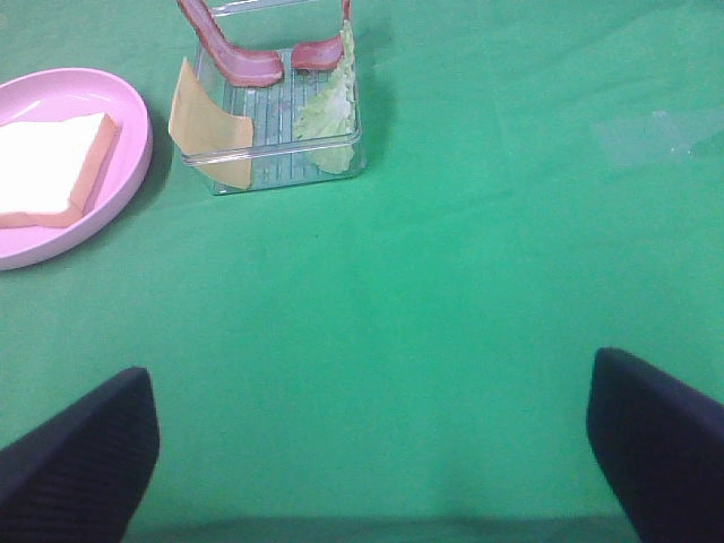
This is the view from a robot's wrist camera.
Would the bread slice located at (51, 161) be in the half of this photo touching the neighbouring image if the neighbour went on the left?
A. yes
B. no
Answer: A
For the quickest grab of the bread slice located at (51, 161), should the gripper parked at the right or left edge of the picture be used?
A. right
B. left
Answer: B
